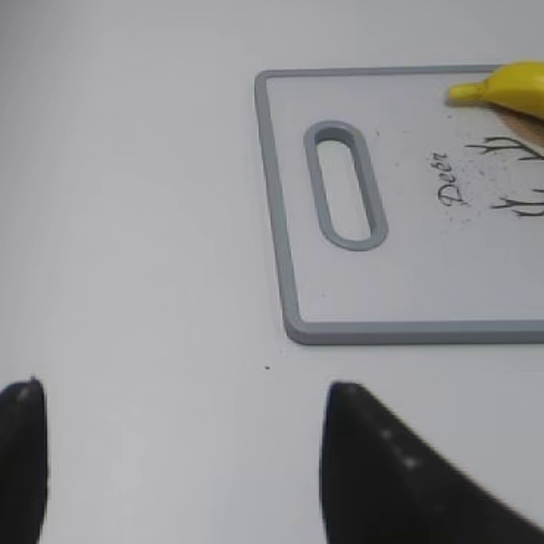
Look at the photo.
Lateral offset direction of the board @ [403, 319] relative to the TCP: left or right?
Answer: Right.
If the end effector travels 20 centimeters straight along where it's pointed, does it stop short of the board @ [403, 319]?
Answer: Yes.
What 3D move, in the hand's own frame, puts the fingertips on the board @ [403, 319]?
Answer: 12.1 centimeters right, 10.1 centimeters down and 25.0 centimeters forward.
